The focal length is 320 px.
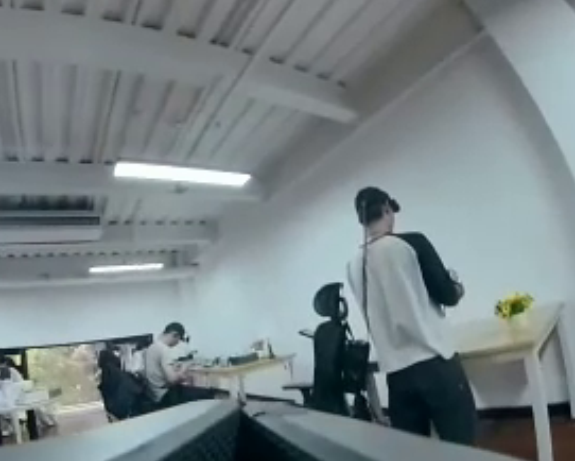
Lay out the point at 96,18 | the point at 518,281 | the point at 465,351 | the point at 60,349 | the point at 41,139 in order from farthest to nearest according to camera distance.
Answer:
1. the point at 60,349
2. the point at 41,139
3. the point at 518,281
4. the point at 96,18
5. the point at 465,351

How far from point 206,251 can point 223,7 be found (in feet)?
10.80

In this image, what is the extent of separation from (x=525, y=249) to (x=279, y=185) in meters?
2.19

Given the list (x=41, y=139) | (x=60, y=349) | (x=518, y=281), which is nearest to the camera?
(x=518, y=281)

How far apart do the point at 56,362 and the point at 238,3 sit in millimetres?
4497

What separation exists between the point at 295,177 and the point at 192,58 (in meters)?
1.61

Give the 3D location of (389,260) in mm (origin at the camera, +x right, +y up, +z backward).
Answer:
(374, -106, -1169)

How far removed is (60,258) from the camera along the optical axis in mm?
3635

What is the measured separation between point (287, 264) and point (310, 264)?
0.32 metres

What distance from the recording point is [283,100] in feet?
6.85

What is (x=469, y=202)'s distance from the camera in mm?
1906

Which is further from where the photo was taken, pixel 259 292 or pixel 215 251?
pixel 215 251

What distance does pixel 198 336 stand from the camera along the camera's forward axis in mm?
4586

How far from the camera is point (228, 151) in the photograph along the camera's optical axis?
296.4cm

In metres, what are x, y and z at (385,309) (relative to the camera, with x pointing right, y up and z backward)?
(0.372, -0.292, -1.189)

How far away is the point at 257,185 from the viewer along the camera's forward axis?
346.6cm

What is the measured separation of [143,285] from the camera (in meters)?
4.28

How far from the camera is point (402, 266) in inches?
44.96

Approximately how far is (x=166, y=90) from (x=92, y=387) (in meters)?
3.90

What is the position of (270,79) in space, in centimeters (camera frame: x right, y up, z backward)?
(-9.1, 95.2, -193.9)

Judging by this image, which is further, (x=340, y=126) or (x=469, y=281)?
(x=340, y=126)

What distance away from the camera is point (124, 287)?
413.7cm

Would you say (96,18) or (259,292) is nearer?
(96,18)
